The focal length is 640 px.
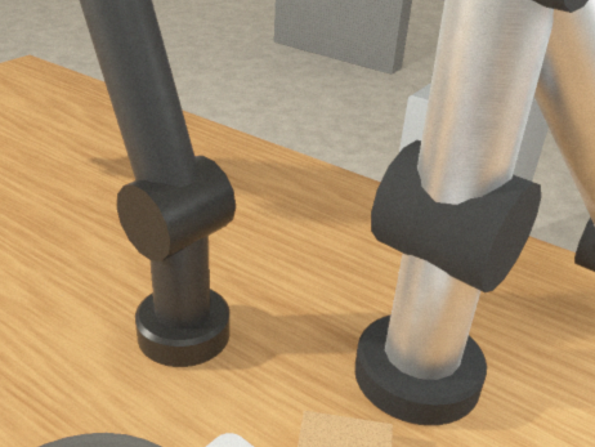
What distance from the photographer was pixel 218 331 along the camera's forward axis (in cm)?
60.4

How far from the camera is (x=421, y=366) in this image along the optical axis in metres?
0.557

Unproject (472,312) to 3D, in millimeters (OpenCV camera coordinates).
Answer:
(146, 75, 540)

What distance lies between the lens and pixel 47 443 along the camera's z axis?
0.502m

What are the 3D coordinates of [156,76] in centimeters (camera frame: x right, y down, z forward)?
(-11.0, -11.4, 50.2)

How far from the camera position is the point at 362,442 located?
520mm

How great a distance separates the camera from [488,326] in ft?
2.239

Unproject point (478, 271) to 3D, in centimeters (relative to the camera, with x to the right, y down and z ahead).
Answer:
(13.0, 3.5, 46.5)

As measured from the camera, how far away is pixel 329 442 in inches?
20.38

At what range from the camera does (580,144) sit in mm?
498

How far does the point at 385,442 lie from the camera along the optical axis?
1.710ft

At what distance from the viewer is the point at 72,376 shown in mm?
588
